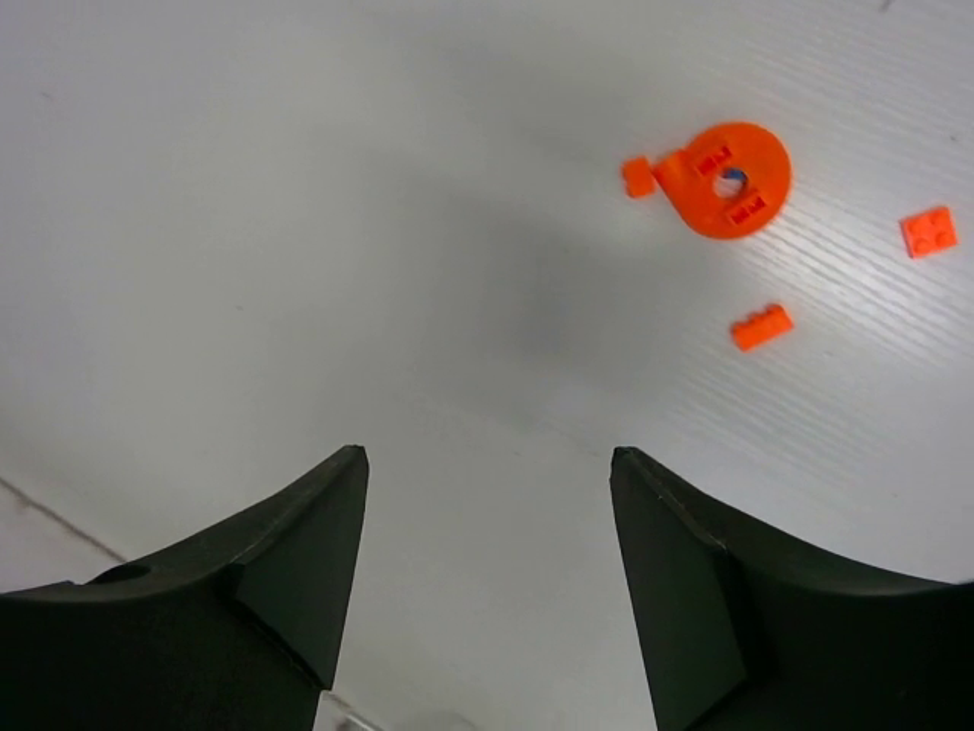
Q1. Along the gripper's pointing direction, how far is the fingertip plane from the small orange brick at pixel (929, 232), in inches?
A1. 4.5 in.

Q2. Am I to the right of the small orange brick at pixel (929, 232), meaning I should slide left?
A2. No.

